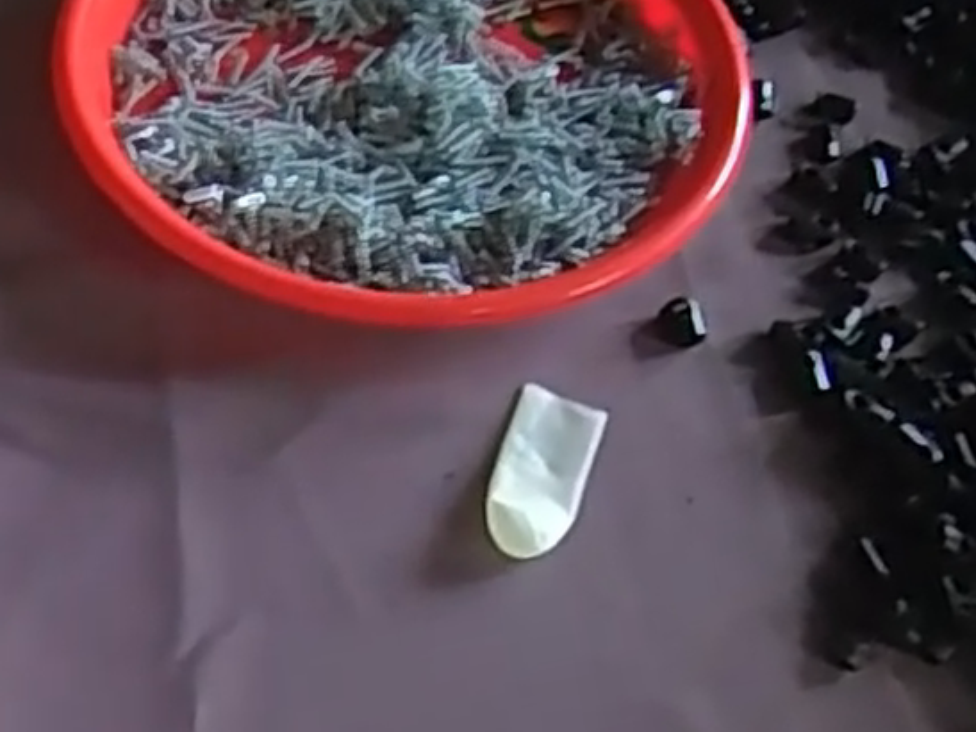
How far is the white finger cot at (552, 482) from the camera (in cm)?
37.3
